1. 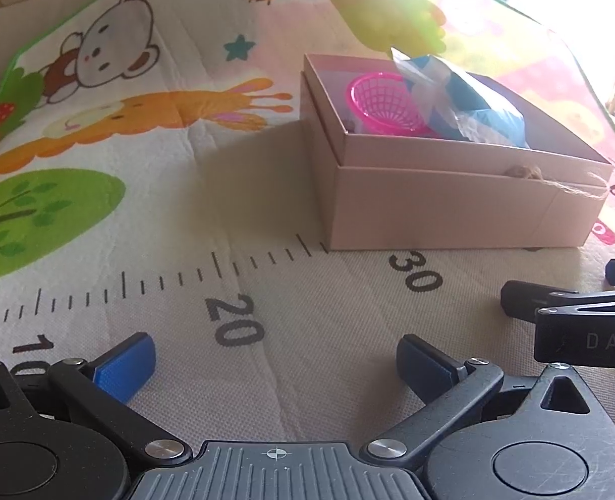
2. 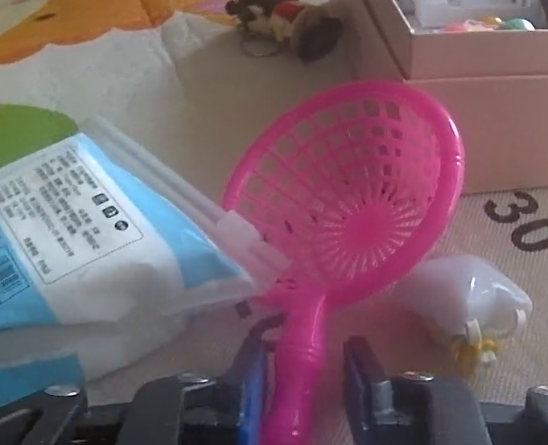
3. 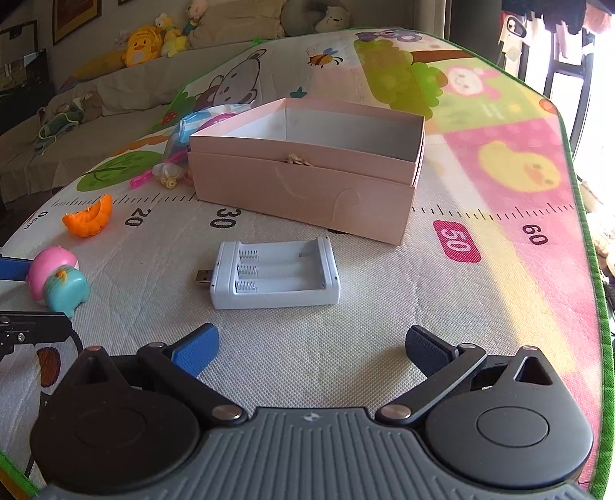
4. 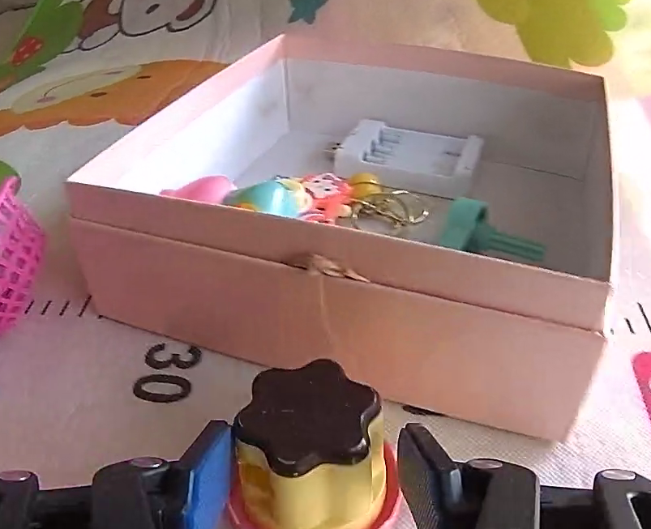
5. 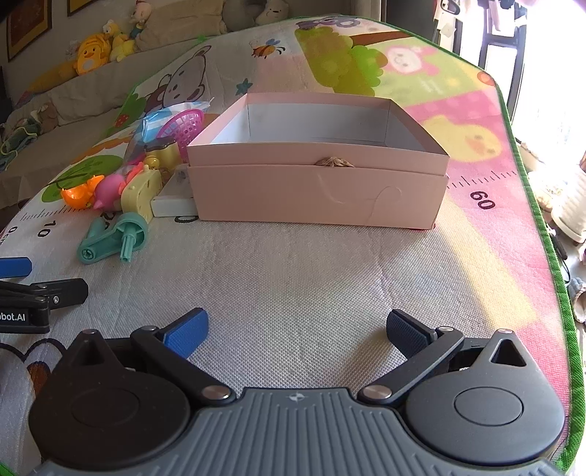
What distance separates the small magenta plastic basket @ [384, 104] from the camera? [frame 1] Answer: Its depth is about 27.4 cm.
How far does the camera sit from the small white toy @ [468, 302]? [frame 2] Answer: Maybe 14.3 cm.
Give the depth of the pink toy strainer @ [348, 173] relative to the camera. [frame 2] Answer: I'd say 16.6 cm.
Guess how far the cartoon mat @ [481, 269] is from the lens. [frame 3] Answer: About 19.8 cm from the camera.
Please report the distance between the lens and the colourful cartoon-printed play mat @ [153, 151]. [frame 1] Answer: 29.1 cm from the camera.
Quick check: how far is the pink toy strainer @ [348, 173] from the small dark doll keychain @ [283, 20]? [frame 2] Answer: I'd say 16.9 cm.
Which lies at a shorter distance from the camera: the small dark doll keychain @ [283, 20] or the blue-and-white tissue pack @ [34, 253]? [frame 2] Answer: It's the blue-and-white tissue pack.
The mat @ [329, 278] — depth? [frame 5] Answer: I'd say 18.0 cm.
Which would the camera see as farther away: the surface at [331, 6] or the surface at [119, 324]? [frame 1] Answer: Farther: the surface at [331, 6]
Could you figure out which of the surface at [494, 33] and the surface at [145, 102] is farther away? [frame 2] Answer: My answer is the surface at [145, 102].
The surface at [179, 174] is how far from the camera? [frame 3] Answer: Maybe 29.5 cm.
